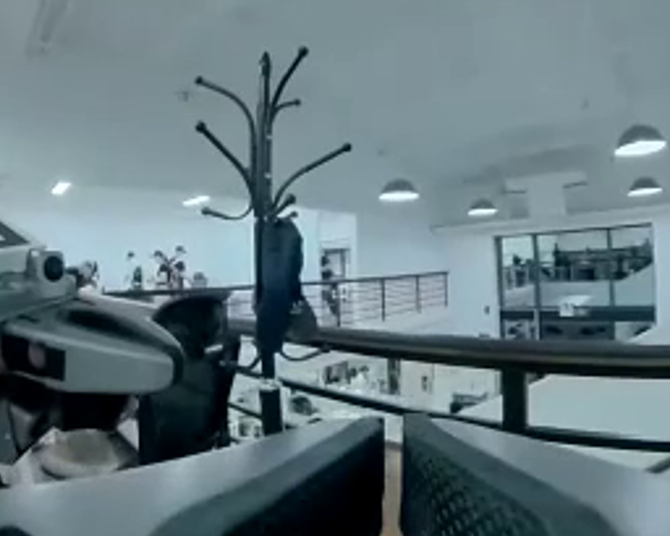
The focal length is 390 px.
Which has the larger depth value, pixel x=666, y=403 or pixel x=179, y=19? Pixel x=179, y=19
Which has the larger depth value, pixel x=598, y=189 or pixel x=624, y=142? Pixel x=598, y=189
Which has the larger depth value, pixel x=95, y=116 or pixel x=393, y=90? Pixel x=393, y=90
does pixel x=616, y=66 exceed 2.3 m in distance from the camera Yes
